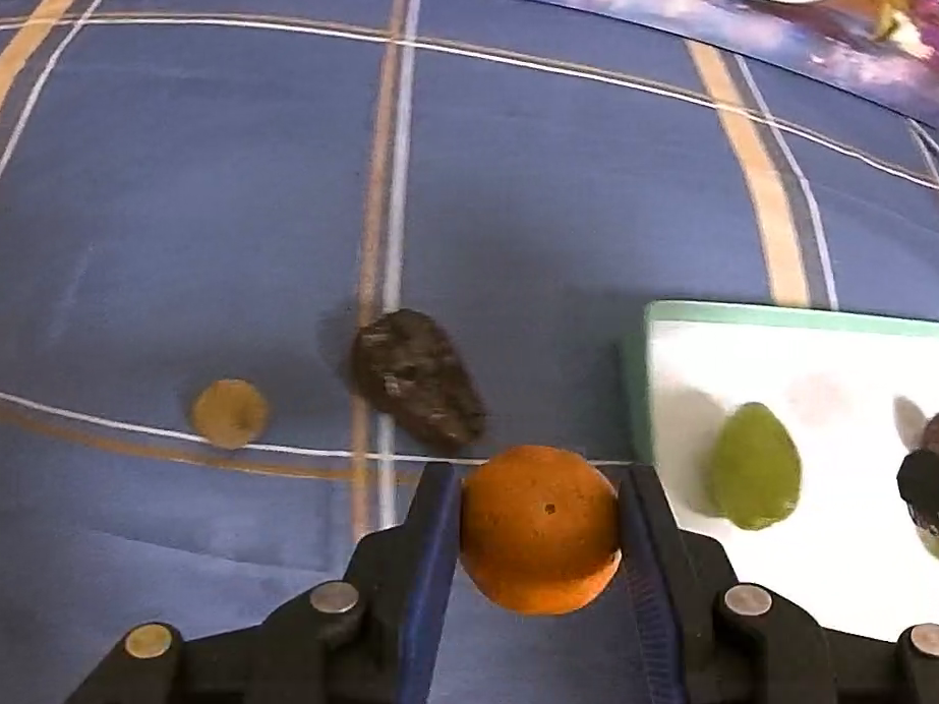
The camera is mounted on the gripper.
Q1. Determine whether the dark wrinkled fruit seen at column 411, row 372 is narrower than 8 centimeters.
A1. Yes.

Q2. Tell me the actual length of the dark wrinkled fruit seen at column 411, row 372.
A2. 5.3 centimeters.

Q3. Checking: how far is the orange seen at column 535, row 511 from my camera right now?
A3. 11.4 centimeters.

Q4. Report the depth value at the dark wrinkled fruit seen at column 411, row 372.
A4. 21.0 centimeters.

